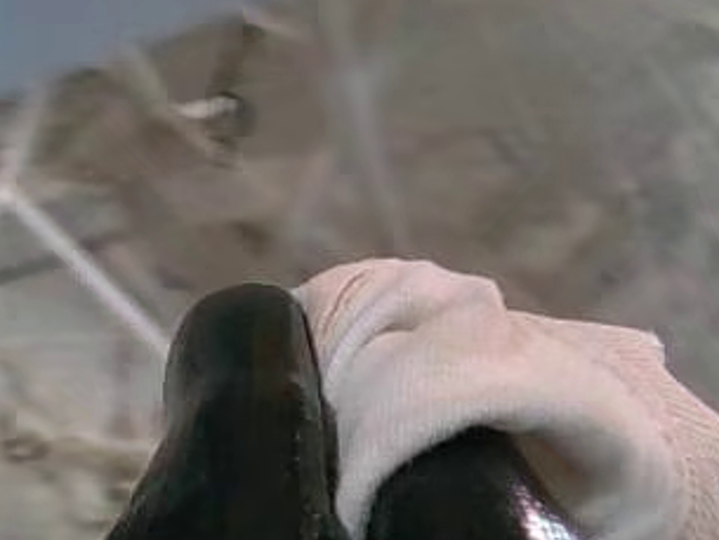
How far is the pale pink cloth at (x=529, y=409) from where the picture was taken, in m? 0.071m
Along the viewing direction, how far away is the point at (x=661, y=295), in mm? 1149mm
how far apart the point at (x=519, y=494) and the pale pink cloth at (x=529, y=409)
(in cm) 0.9cm
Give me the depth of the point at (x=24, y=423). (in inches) 34.5in
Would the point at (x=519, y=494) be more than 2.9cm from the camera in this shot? Yep
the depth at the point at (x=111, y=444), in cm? 88.1cm
